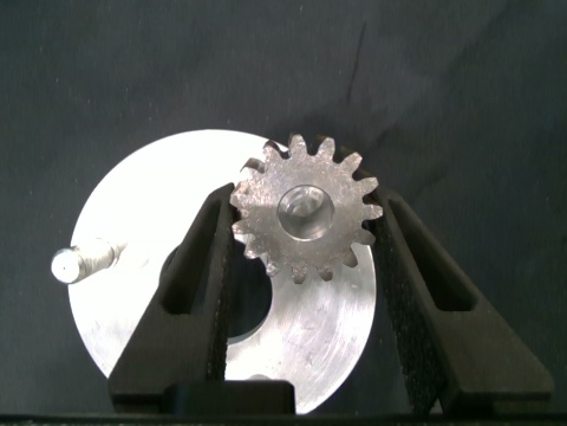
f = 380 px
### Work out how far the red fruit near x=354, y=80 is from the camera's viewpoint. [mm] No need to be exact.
Not visible.

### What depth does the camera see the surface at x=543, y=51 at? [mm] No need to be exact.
152 mm.

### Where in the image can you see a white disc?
x=137, y=207

